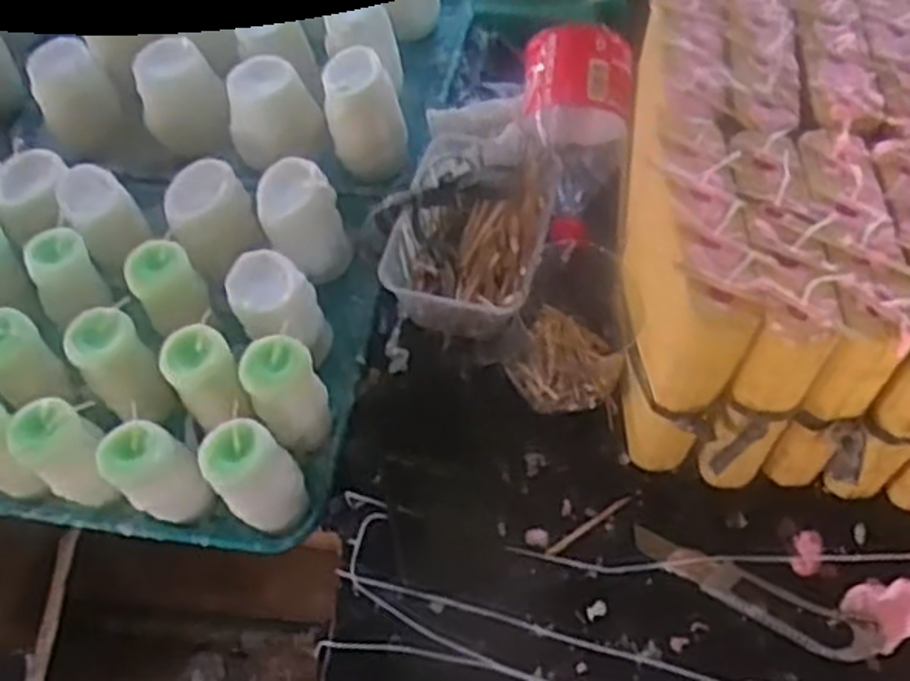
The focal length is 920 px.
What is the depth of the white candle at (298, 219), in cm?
82.4
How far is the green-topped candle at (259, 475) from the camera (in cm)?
69.6
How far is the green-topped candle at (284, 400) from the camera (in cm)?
73.0
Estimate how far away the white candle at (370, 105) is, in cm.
88.2
